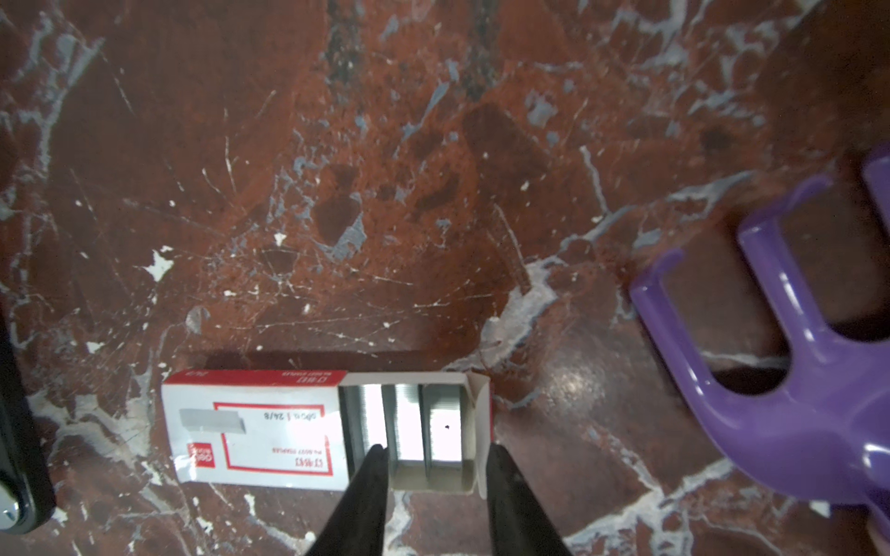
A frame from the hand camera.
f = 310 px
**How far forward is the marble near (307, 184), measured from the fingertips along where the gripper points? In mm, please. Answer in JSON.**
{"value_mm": 46}

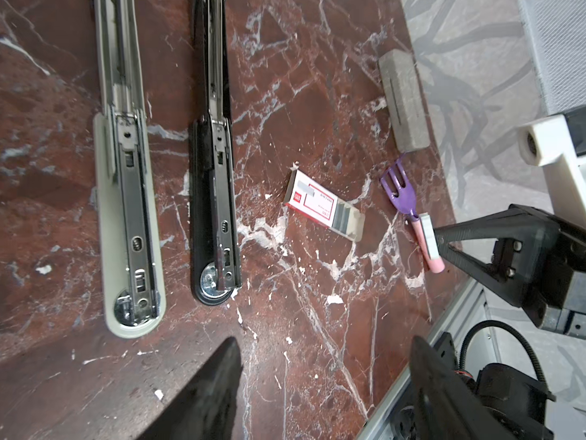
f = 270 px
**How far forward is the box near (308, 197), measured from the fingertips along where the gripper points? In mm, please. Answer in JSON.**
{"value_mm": 219}

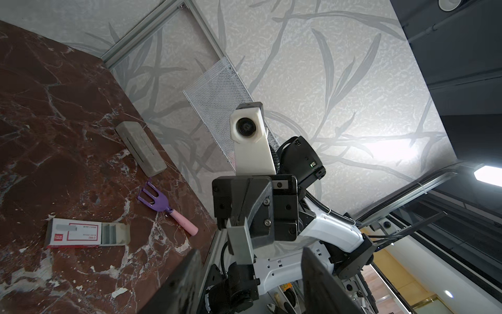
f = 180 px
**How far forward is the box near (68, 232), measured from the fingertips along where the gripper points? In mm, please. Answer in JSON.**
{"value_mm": 140}

